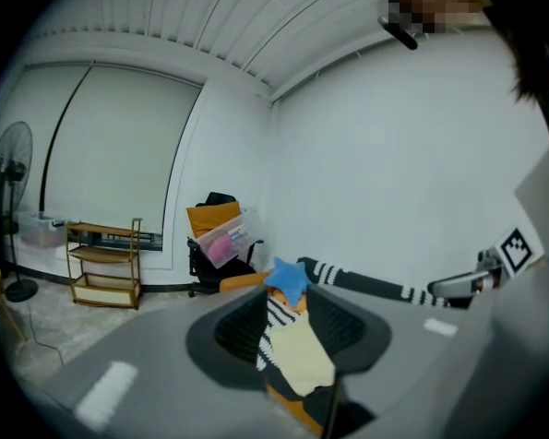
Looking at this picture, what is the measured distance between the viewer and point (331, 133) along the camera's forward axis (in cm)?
106.9

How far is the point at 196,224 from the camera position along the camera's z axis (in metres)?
1.173

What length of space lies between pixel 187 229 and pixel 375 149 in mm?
1835

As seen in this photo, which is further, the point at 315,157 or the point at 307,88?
the point at 307,88

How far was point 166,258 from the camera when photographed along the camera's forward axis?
1254 millimetres

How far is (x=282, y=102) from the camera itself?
1.824 m

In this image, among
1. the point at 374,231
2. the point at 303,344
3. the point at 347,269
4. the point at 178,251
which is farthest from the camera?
the point at 178,251

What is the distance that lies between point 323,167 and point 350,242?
0.668 meters

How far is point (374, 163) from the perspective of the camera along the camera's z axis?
0.766 metres

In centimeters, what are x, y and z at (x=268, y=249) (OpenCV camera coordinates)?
(-7.6, 34.8, 158.7)

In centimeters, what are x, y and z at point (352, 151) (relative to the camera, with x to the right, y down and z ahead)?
(58.9, -52.3, 90.6)

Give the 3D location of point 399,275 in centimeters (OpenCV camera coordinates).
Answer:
(69.1, 32.1, 57.9)

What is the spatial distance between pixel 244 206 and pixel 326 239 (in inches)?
43.27

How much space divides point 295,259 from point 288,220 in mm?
388

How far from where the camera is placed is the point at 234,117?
60.93 inches

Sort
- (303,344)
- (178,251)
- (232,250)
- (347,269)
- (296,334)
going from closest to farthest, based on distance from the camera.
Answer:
(303,344) < (296,334) < (347,269) < (232,250) < (178,251)

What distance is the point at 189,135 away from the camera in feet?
4.232

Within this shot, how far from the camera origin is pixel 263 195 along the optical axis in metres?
1.791

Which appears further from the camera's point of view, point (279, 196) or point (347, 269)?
point (279, 196)

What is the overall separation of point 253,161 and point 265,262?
1291mm

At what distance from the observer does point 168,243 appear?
1.264m

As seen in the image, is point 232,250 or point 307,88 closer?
point 232,250

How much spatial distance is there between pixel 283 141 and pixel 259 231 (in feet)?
3.888
